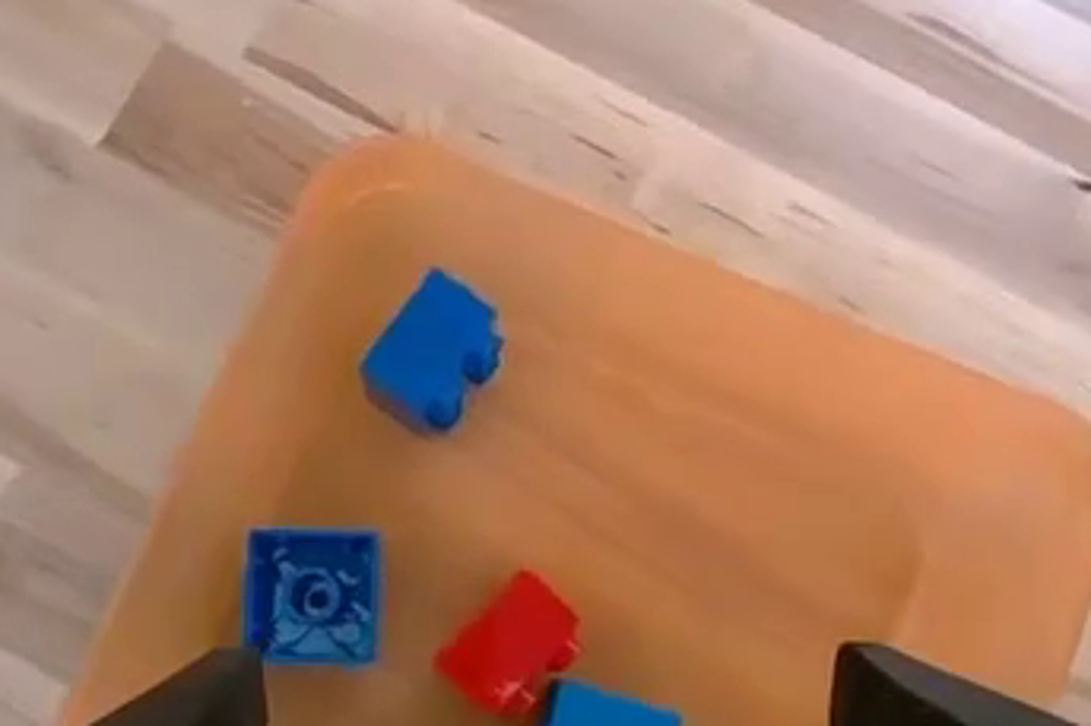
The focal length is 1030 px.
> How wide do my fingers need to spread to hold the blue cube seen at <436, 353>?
29 mm
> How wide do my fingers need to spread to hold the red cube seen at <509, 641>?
22 mm
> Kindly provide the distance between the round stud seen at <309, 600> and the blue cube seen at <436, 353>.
67 mm
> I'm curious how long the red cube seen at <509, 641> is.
32 mm
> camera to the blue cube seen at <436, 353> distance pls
252 mm
